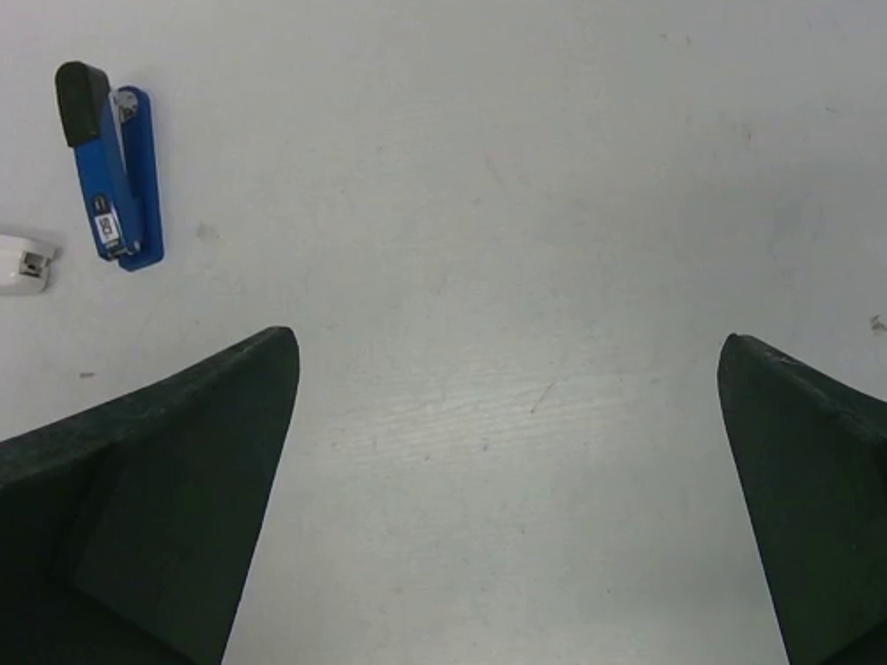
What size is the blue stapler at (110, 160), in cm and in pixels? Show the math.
Physical span ≈ 14.6 cm
Endpoints: (99, 69), (124, 269)
Apparent span = √((124 − 99)² + (269 − 69)²) = 202 px
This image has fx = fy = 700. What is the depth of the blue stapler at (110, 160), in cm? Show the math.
Distance from the camera = focal length × physical span / apparent span = 700 × 14.6 / 202 = 50.6 cm
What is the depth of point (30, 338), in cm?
50.5
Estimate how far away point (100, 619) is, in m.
0.078
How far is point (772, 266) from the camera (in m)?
0.421
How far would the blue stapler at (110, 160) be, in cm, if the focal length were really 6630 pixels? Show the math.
Distance from the camera = focal length × physical span / apparent span = 6630 × 14.6 / 202 = 479.2 cm
